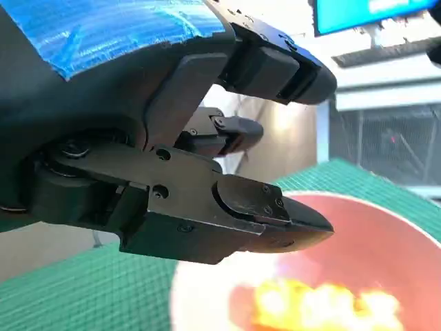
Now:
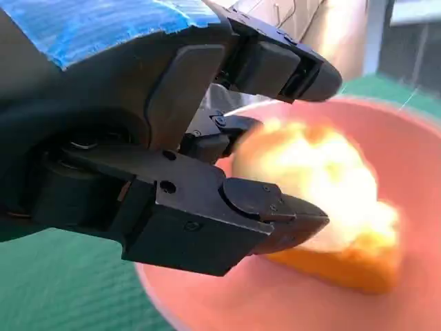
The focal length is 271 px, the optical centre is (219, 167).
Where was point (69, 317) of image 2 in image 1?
out of view
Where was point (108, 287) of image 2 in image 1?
out of view
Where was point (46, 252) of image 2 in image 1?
out of view
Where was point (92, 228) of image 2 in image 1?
on the gripper
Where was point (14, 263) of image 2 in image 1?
out of view
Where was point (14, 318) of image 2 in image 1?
out of view
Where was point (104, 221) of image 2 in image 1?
on the gripper
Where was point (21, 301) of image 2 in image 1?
out of view
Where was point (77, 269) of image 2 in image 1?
out of view
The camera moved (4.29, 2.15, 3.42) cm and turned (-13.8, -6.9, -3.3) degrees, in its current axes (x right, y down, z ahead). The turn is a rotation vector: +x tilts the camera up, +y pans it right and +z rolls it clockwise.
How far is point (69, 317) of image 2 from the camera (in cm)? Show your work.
Same point in image 1: out of view, so can't triangulate
Depth by eye ≈ 22.5 cm
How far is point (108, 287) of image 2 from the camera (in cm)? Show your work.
Same point in image 1: out of view, so can't triangulate
Depth by eye ≈ 23.9 cm
